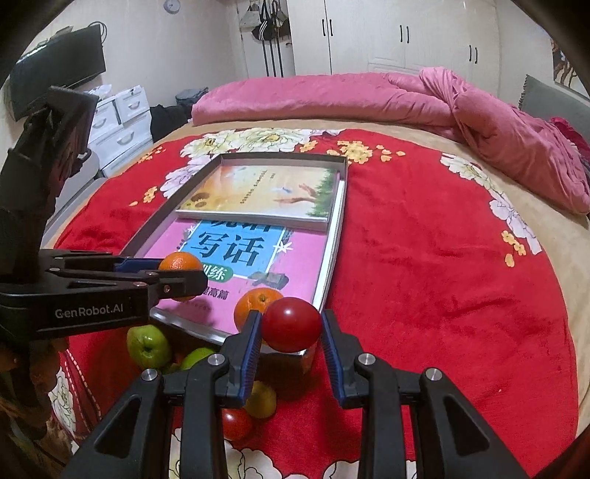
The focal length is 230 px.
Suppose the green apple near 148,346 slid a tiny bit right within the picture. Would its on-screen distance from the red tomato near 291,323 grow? no
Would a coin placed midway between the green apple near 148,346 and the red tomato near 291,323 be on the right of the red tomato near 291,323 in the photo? no
